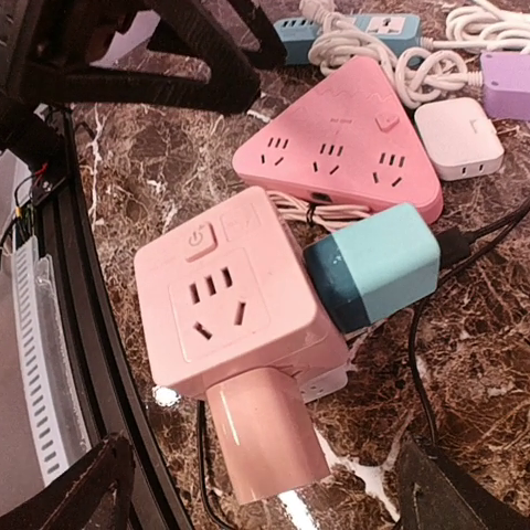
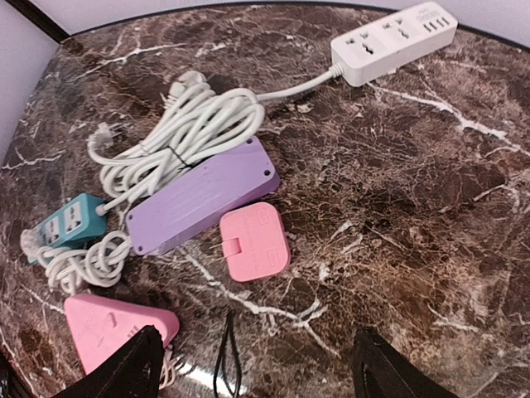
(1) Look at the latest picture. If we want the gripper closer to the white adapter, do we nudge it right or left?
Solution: Right
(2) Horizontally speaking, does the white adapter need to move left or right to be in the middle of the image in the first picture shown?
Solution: Left
